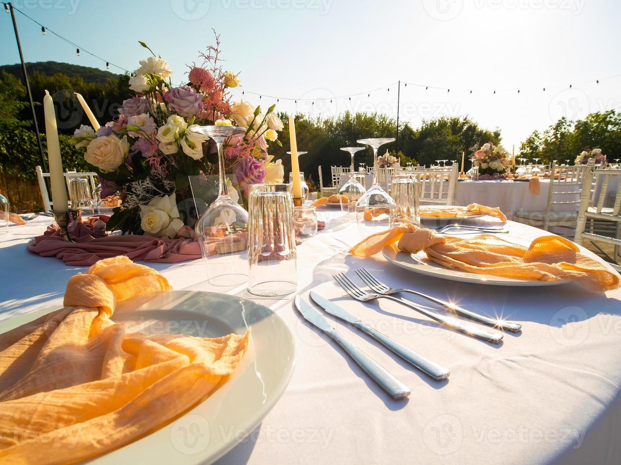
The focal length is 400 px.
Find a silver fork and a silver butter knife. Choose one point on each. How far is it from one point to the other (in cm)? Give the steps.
Silver fork: pixel (432, 315), depth ≈ 41.5 cm
Silver butter knife: pixel (384, 339), depth ≈ 37.3 cm
Difference across the image ≈ 6.0 cm
Depth difference = 41.5 − 37.3 = 4.2 cm
Total distance = √(difference across the image² + depth difference²) = √(6.0² + 4.2²) = 7.3 cm
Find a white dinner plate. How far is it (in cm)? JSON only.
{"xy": [451, 273], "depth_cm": 50.1}
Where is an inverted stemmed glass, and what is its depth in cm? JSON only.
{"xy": [224, 225], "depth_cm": 57.1}
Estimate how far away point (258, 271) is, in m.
0.534
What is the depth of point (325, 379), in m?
0.330
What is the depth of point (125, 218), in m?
0.780
